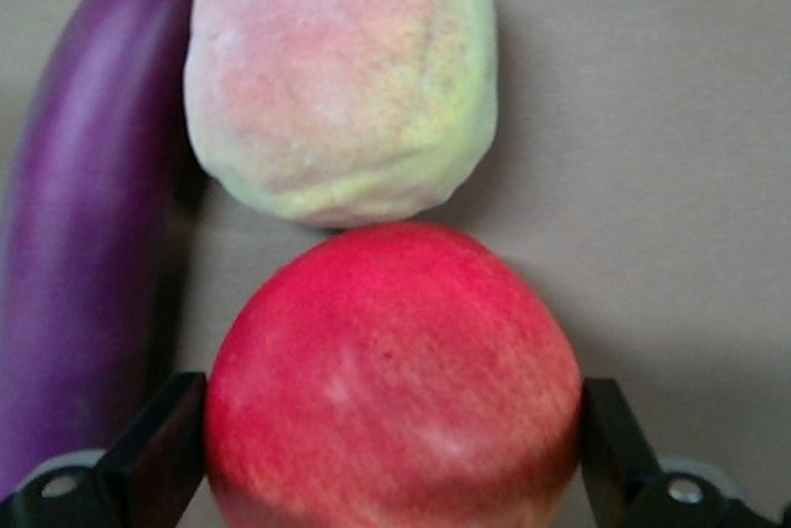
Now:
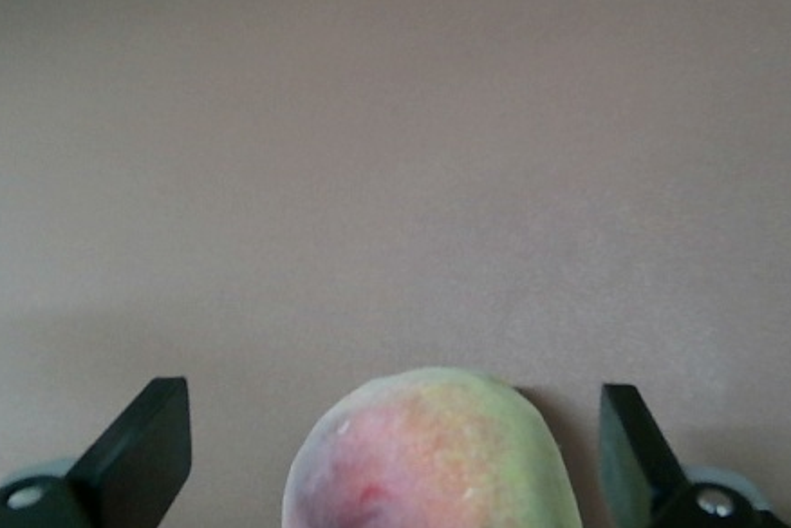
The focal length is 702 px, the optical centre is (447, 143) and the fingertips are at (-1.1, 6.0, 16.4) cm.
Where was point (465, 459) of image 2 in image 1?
out of view
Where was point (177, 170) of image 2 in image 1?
out of view
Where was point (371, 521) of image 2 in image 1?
out of view
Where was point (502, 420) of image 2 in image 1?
out of view
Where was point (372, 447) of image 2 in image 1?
out of view
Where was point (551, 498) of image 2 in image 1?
[487, 31]
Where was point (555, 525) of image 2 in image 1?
[487, 50]
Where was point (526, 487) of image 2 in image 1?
[472, 5]
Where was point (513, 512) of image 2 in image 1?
[456, 19]
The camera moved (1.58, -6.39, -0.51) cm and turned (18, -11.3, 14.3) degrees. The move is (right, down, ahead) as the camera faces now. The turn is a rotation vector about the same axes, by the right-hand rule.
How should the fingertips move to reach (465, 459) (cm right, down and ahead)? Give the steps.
Match in image 1: out of view, so can't triangulate
Depth by eye ≈ 15.5 cm
Right of the camera = (x - centre x) × depth / focal length = (465 - 447) × 15.5 / 702 = 0.4 cm
Down from the camera = (y - centre y) × depth / focal length = (459 - 143) × 15.5 / 702 = 7.0 cm
Offset = (right, down, depth) - fingertips = (0.4, 7.0, 15.5) - (-1.1, 6.0, 16.4) = (1.5, 1.0, -0.9) cm
Between the fingers? yes
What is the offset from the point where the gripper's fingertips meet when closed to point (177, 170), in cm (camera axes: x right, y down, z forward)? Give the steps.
Match in image 1: out of view, so can't triangulate
Depth by eye ≈ 31.0 cm
Right of the camera = (x - centre x) × depth / focal length = (177 - 447) × 31.0 / 702 = -11.9 cm
Down from the camera = (y - centre y) × depth / focal length = (170 - 143) × 31.0 / 702 = 1.2 cm
Offset = (right, down, depth) - fingertips = (-11.9, 1.2, 31.0) - (-1.1, 6.0, 16.4) = (-10.8, -4.8, 14.6) cm
Between the fingers? no
